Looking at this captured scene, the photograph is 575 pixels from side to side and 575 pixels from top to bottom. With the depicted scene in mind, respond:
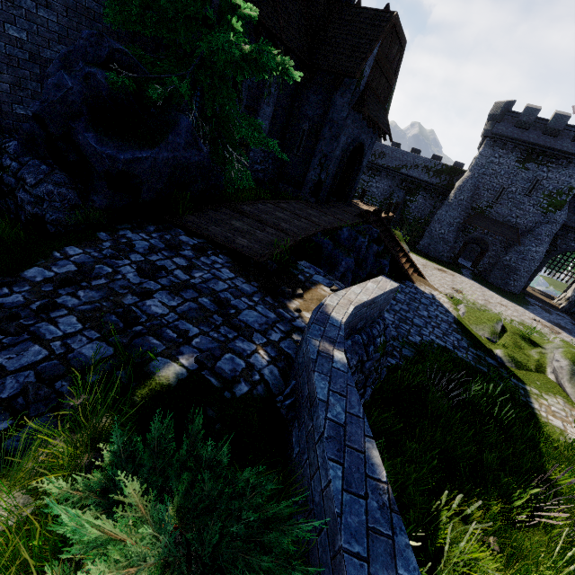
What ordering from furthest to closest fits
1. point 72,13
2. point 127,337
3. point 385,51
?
point 385,51 > point 72,13 > point 127,337

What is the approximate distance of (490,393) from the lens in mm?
8047

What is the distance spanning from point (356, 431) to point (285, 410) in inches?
37.9

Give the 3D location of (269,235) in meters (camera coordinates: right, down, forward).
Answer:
(-0.53, -1.50, 8.34)

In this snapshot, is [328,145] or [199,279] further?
[328,145]

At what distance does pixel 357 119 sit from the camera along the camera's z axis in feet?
50.2

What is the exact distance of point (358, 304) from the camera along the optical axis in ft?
15.8

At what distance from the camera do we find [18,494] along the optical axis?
195 centimetres

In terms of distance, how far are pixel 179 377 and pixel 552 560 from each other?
21.7 ft

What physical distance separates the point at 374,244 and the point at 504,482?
9467 mm

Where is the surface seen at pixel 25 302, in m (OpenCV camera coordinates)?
(-3.28, 0.19, 3.60)

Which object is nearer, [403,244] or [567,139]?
[403,244]

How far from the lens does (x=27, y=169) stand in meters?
5.97

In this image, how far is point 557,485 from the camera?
6273 mm

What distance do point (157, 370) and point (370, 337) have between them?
4.10 metres

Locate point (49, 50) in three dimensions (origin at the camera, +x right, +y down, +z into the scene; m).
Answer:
(-5.54, -5.52, 6.70)

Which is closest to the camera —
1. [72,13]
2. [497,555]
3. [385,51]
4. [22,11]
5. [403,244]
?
[497,555]

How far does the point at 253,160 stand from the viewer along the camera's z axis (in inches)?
561

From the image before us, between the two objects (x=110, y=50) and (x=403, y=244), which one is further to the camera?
(x=403, y=244)

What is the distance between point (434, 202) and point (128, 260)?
135ft

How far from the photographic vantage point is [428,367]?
28.2 ft

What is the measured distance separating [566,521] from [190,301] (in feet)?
25.2

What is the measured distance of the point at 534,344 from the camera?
12.5 m
